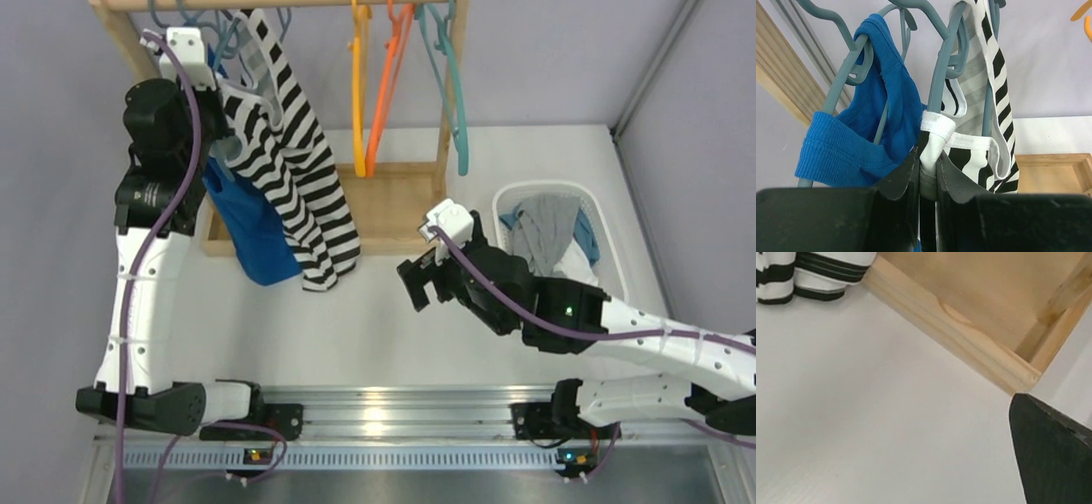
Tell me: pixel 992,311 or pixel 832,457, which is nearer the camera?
Pixel 832,457

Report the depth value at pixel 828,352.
0.470 metres

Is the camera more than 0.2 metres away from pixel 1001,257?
Yes

